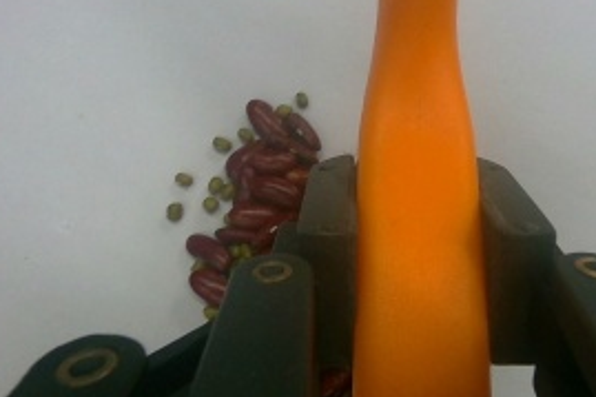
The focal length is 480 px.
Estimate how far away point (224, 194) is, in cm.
14.7
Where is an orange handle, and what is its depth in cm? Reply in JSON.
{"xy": [419, 336], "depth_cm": 7.2}
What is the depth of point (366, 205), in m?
0.073
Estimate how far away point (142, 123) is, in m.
0.151
